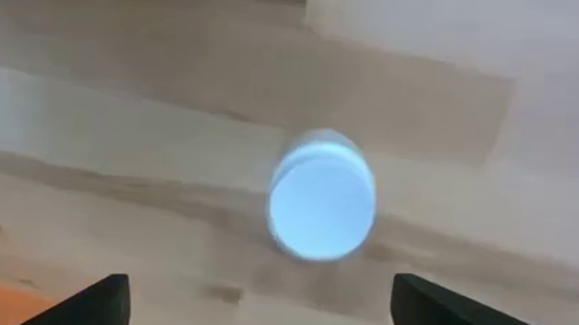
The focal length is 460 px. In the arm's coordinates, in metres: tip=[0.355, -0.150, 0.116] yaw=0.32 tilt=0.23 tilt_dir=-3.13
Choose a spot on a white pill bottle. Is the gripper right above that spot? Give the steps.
White pill bottle: at (322, 190)
Where the gripper would land: (291, 233)
Offset right in the picture ~ 0.010 m
Offset up in the picture ~ 0.016 m
Picture right, in the arm's axes = (cos(yaw), sin(yaw)) = (cos(0.32), sin(0.32)) = (0.949, 0.315)
Picture up, in the arm's axes = (-sin(yaw), cos(yaw)) = (-0.315, 0.949)
Move = offset right * picture right + offset up * picture up = 0.010 * (0.949, 0.315) + 0.016 * (-0.315, 0.949) = (0.004, 0.018) m
New position = tip + move = (0.355, -0.150) + (0.004, 0.018) = (0.359, -0.132) m
Length of the move = sqrt(0.004**2 + 0.018**2) = 0.018 m
Lined up (within 0.02 m)? 0.018 < 0.02, so yes
